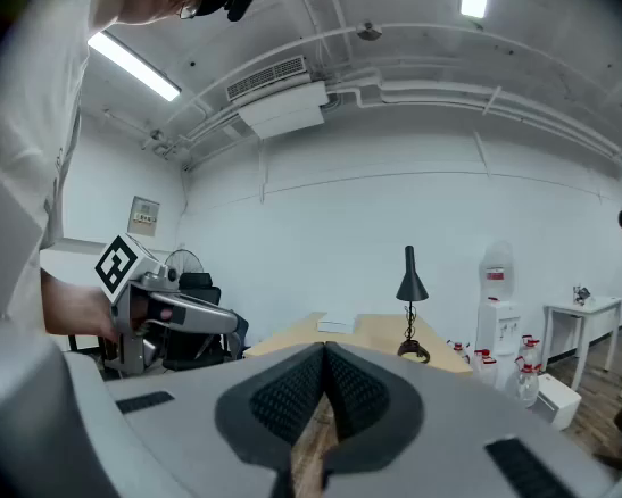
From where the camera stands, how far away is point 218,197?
2442 mm

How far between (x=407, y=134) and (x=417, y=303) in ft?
5.968

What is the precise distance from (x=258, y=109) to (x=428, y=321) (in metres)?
2.717

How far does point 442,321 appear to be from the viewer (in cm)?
120.2

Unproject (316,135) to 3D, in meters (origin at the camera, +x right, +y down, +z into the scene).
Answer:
(0.049, -1.454, 2.009)

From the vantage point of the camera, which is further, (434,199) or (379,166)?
(379,166)

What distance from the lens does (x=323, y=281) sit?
5.492 feet

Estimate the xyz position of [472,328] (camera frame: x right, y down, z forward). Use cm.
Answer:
(145.6, 70.6, 107.4)

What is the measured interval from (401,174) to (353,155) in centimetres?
58.7

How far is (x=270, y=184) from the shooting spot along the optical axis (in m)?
2.120

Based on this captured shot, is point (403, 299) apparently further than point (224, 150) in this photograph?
No

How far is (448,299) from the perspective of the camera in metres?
1.215

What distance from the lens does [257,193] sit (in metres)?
2.159

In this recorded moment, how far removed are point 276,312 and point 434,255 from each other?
5.596 feet

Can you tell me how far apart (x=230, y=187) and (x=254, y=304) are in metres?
1.696

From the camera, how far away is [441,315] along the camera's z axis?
1215mm

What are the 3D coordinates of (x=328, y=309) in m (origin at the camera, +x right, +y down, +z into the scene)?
(0.162, 0.598, 1.615)

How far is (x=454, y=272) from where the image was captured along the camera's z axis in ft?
4.046

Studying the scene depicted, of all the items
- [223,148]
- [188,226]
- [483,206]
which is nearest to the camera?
[483,206]

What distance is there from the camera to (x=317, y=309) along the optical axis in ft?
5.415

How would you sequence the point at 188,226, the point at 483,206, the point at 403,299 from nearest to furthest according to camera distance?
the point at 403,299 < the point at 483,206 < the point at 188,226

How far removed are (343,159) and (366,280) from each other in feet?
4.410

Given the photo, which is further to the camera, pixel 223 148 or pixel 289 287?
pixel 223 148
